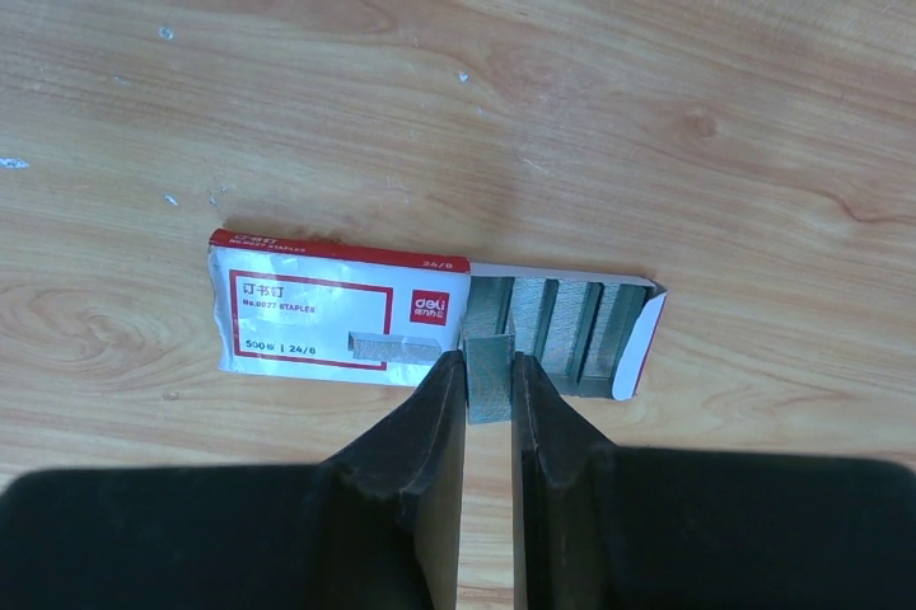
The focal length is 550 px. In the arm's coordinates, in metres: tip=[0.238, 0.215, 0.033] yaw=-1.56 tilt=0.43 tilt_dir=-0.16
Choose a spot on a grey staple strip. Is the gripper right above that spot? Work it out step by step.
Grey staple strip: pixel (384, 348)
Spot straight below the gripper: (462, 344)
Error right in the image ≈ -0.022 m
Error up in the image ≈ 0.003 m
Image right, in the arm's axes = (cos(yaw), sin(yaw)) = (cos(-1.56), sin(-1.56)) = (0.011, -1.000)
Image up, in the arm's axes = (-sin(yaw), cos(yaw)) = (1.000, 0.011)
Move = error right × image right + error up × image up = -0.022 × (0.011, -1.000) + 0.003 × (1.000, 0.011) = (0.003, 0.022) m
Goal = tip + move = (0.238, 0.215) + (0.003, 0.022) = (0.241, 0.237) m
Length of the move = √(0.003² + 0.022²) = 0.022 m
Lined up (within 0.02 m)? 0.022 ≥ 0.02, so no
